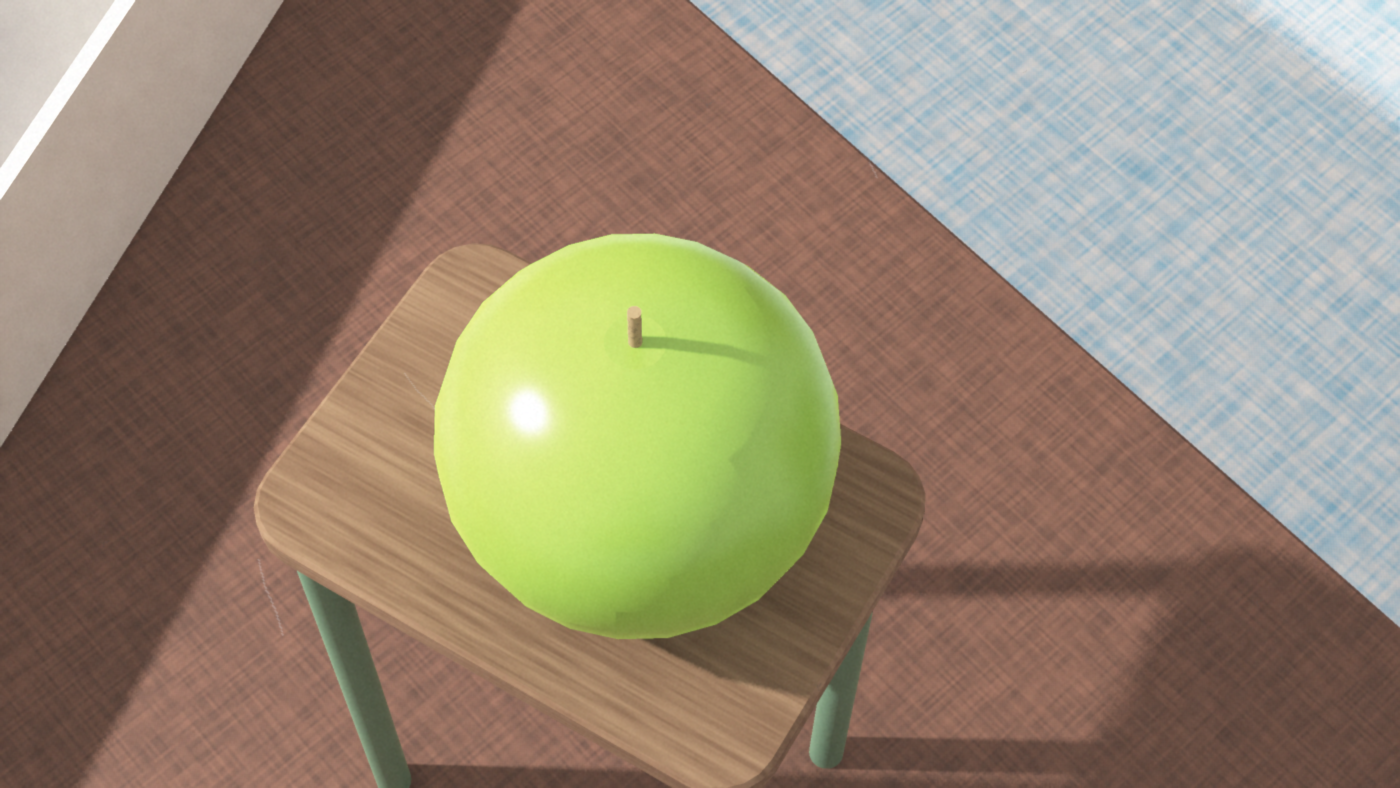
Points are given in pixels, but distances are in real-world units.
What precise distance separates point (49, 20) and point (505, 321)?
37.7cm

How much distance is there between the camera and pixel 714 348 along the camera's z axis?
0.376 m

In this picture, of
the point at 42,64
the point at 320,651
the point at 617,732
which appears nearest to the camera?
the point at 617,732

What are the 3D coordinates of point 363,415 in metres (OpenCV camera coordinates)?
(-0.070, 0.004, 0.447)

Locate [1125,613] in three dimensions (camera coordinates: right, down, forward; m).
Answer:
(0.120, 0.062, 0.607)

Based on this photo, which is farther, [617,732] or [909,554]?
[909,554]

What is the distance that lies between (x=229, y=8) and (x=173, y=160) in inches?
2.00

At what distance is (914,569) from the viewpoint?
0.613 metres

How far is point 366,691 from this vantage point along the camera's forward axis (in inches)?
20.15

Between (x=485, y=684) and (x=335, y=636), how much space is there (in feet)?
0.394

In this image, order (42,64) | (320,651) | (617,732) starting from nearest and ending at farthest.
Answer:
(617,732), (320,651), (42,64)

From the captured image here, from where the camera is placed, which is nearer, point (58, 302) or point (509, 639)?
point (509, 639)

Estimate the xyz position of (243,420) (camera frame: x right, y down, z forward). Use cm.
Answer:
(-13.5, 0.8, 63.4)

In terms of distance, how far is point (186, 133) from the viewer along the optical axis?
67.3cm

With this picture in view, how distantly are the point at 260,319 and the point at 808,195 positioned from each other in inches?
6.84

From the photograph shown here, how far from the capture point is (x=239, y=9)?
0.679 m

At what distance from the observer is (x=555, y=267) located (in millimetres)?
390

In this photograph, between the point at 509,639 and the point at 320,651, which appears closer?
the point at 509,639

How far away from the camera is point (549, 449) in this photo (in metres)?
0.371

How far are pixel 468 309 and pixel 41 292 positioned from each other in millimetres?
213

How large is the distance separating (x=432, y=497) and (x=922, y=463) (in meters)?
0.226

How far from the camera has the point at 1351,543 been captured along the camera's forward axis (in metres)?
1.517

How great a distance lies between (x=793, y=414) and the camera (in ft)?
1.250
